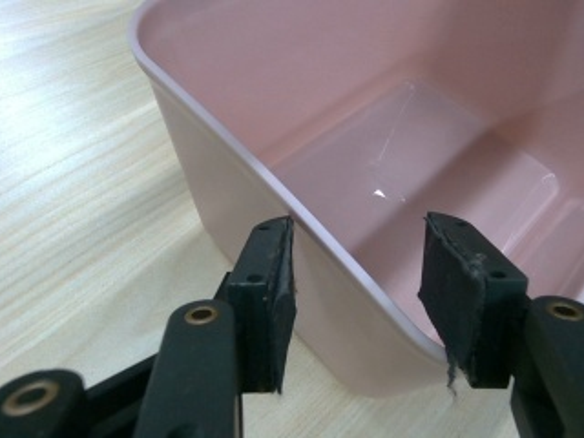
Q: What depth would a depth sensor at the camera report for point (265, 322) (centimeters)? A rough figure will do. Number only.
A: 7
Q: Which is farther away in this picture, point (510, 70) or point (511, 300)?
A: point (510, 70)
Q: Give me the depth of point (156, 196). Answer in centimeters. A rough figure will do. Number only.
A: 25
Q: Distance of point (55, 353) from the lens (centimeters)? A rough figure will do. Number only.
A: 20
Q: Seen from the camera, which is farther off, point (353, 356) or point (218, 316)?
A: point (353, 356)
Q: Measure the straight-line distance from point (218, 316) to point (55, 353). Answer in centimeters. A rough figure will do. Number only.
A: 18
